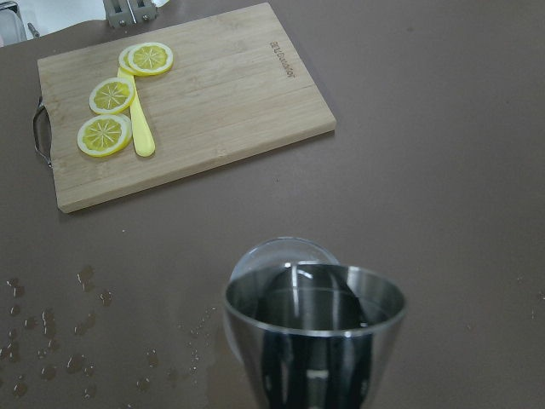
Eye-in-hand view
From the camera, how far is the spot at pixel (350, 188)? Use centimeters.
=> Roughly 45.1 cm.
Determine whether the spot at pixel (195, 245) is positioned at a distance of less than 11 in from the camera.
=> Nope.
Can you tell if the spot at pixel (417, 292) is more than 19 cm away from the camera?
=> Yep.
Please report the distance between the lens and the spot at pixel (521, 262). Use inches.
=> Roughly 16.1 in.
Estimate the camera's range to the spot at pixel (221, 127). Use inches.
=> Roughly 18.6 in.
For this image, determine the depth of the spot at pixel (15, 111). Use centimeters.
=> Roughly 50.6 cm.
